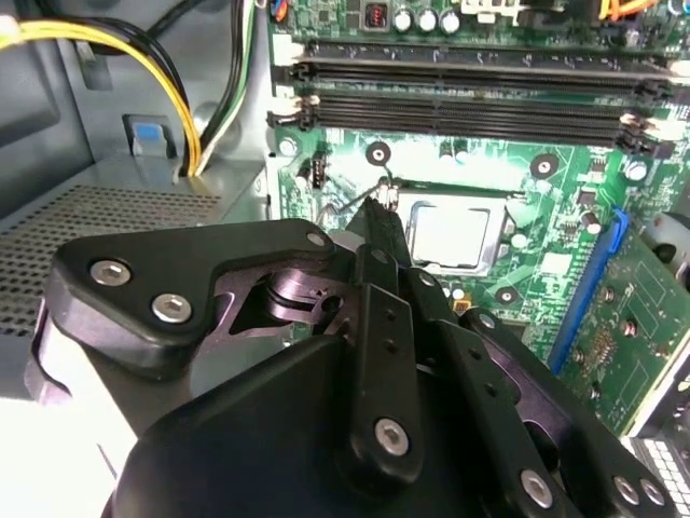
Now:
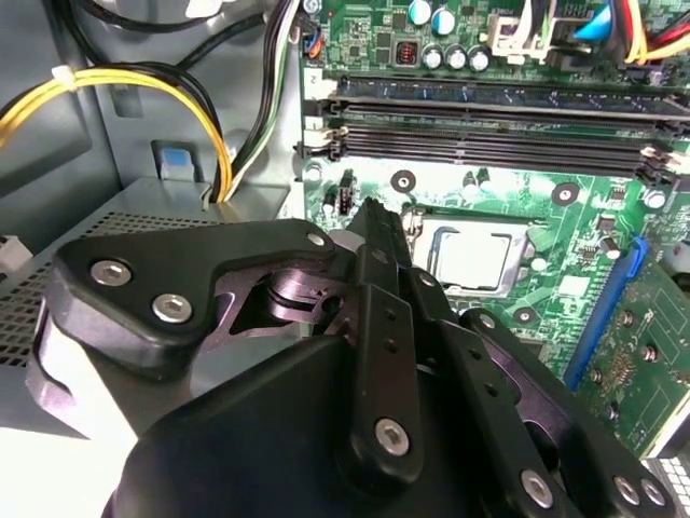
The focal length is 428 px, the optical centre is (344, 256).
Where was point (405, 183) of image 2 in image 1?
[380, 156]
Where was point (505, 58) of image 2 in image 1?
[475, 17]
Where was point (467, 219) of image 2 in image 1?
[444, 193]
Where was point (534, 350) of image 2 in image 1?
[516, 332]
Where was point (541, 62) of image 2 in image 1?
[515, 23]
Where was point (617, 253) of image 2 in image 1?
[598, 227]
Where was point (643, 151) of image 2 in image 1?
[622, 118]
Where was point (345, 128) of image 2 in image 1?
[316, 98]
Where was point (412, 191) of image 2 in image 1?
[387, 164]
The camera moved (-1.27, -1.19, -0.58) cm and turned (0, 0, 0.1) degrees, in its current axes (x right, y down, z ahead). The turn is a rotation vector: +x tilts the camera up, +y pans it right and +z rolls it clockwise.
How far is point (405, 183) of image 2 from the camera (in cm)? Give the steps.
In image 1: (380, 156)
Lens distortion: small
With the camera's turn undone = (380, 156) rotated by (0, 0, -0.1) degrees = (380, 156)
Parallax in y = 156 - 183 = -27 px
Pixels from centre = 156 - 256 = -100 px
Depth = (focal length · move down - pixels from centre · move ahead) / parallax = (428 · (-1.19) - (-100) · (-0.58)) / (-27) = (-509.32 - 58) / (-27) = -567.32 / (-27) = 21.0 cm
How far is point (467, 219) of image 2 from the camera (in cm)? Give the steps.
In image 1: (444, 193)
Lens distortion: small
With the camera's turn undone = (444, 193) rotated by (0, 0, -0.1) degrees = (444, 193)
Parallax in y = 193 - 219 = -26 px
Pixels from centre = 193 - 256 = -63 px
Depth = (focal length · move down - pixels from centre · move ahead) / parallax = (428 · (-1.19) - (-63) · (-0.58)) / (-26) = (-509.32 - 36.54) / (-26) = -545.86 / (-26) = 21.0 cm
